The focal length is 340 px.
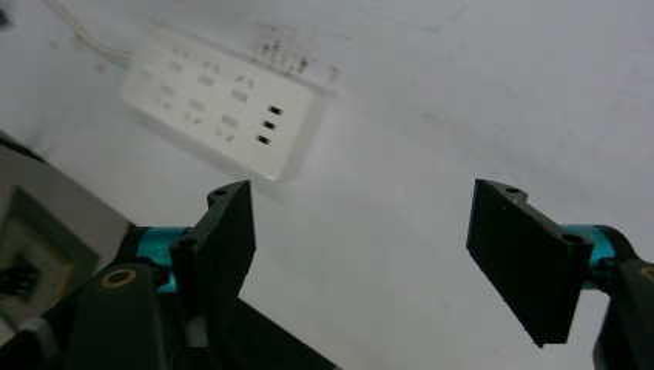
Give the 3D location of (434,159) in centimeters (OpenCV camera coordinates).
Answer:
(8.8, -2.0, 27.4)

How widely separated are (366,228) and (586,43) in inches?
8.40

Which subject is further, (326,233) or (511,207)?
(326,233)

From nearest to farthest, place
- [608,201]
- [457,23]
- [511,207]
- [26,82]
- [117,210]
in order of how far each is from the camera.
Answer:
[511,207], [608,201], [457,23], [117,210], [26,82]

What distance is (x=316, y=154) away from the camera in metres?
0.31

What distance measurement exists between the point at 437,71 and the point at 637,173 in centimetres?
15.6

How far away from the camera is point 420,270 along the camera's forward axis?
27.8cm

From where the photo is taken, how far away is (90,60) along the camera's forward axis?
417 millimetres

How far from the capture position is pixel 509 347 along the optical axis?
0.25m

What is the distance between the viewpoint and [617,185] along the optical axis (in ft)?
0.76

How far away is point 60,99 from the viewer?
435 mm

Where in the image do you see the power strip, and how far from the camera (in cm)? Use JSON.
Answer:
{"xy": [222, 97], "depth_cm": 31.4}

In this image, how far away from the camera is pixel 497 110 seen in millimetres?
258

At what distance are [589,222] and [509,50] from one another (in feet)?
0.46

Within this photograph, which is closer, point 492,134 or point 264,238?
point 492,134

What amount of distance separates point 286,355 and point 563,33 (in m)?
0.35

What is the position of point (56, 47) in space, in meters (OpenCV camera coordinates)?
(-0.355, -0.181, 0.438)

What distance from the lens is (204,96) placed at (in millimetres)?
321
